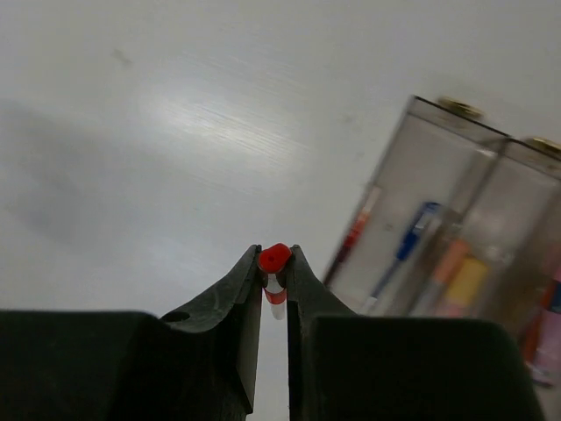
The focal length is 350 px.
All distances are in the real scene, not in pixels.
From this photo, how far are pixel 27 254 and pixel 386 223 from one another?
17.54 inches

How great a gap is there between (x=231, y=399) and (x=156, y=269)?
1.191 ft

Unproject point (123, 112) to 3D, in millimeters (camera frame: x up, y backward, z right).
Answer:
(107, -385, -186)

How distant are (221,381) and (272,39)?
0.347m

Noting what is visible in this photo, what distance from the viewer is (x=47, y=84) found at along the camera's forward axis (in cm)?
39.9

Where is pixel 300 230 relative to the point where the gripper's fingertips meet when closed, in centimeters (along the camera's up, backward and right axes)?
(-0.4, -21.5, 1.8)

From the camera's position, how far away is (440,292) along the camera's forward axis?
32.8cm

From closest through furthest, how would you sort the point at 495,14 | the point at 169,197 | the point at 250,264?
the point at 250,264 < the point at 495,14 < the point at 169,197

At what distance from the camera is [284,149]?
0.356 metres

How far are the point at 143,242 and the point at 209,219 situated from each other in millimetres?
89

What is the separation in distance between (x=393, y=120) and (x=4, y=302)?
0.539 meters

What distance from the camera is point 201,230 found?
38.6cm

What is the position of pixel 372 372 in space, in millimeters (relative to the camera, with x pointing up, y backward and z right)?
(-15, -31, 7)

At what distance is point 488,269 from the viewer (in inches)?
13.05

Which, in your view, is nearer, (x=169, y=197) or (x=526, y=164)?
(x=526, y=164)

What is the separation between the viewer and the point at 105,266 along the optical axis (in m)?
0.417

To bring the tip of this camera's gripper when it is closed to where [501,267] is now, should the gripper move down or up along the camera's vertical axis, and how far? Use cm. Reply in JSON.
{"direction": "down", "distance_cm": 3.8}

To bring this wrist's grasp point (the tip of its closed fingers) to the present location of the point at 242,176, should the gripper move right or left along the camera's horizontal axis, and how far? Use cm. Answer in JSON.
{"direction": "left", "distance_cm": 4.3}

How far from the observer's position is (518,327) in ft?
0.996

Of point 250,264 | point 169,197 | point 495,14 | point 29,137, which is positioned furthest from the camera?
point 29,137

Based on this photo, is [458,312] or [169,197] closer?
[458,312]

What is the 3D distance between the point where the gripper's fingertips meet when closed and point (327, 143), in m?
0.219

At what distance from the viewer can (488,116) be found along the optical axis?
0.315 meters

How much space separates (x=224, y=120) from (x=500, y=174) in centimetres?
27.6

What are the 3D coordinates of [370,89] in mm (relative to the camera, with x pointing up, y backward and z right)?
(114, -332, 79)

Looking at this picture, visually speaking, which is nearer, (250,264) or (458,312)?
(250,264)

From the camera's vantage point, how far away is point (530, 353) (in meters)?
0.293
